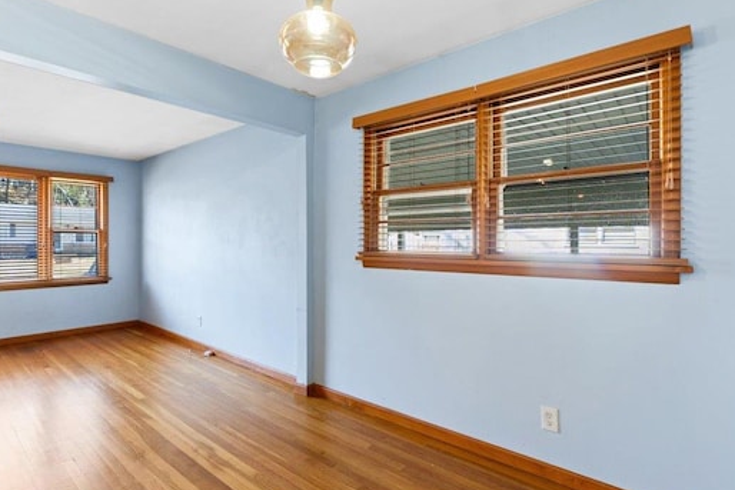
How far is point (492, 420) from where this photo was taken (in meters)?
2.47

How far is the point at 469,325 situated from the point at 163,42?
2540mm

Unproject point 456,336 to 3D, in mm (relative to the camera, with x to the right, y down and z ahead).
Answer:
(562, 579, 2612)

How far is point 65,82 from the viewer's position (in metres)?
2.96

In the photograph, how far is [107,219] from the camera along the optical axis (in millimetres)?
5638

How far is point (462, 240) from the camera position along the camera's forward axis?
2667 mm

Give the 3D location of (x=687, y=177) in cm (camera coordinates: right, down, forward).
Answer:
(145, -31, 191)

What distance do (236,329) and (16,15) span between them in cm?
315

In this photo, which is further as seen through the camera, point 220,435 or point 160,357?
point 160,357

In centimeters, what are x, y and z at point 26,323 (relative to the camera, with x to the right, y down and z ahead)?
(-424, 98, 493)

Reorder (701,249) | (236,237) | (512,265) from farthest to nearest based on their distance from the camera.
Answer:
(236,237), (512,265), (701,249)

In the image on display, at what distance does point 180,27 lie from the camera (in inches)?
89.6

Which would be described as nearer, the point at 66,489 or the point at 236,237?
the point at 66,489

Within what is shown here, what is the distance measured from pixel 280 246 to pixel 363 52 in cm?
193

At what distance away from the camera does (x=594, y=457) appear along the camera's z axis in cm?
214

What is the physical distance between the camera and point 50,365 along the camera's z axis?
13.4 ft

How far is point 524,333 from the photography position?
7.72 ft

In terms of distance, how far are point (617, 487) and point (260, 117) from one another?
310 centimetres

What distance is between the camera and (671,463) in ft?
6.38

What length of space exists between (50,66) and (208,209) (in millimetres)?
2759

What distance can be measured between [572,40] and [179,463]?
3.21 metres

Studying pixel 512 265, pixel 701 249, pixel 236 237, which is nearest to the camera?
pixel 701 249
